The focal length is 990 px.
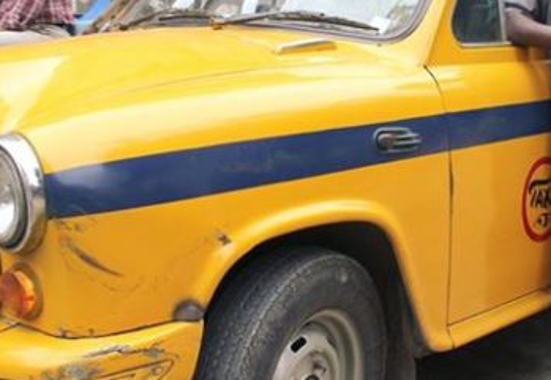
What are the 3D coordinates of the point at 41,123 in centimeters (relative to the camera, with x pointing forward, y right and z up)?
(248, -58, 16)

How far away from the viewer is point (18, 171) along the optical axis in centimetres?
235

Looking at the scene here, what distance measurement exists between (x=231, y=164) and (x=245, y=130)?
11 cm

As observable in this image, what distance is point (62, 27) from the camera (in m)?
5.39

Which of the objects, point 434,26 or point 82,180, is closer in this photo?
point 82,180

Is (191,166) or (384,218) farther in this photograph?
(384,218)

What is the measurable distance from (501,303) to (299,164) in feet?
3.89

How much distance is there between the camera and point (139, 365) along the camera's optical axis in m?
2.43

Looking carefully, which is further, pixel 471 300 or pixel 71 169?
pixel 471 300

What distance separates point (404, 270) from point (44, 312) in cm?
116

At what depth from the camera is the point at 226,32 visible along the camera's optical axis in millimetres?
3509

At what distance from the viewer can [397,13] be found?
3.37m

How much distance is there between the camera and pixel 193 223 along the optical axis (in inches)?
99.1

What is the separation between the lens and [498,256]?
136 inches

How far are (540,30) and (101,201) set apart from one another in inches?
71.6

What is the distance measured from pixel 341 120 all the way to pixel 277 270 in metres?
0.47

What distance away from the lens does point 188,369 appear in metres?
2.53

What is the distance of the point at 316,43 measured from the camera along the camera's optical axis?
3.23 metres

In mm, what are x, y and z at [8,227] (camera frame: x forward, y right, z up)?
(2391, -639, -91)

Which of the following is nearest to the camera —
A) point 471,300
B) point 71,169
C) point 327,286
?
point 71,169

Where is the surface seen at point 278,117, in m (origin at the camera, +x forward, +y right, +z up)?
(2.73, 0.01, 0.20)

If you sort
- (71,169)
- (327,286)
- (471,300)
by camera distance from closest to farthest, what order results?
(71,169) < (327,286) < (471,300)

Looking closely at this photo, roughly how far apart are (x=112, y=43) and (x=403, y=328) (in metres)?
1.35
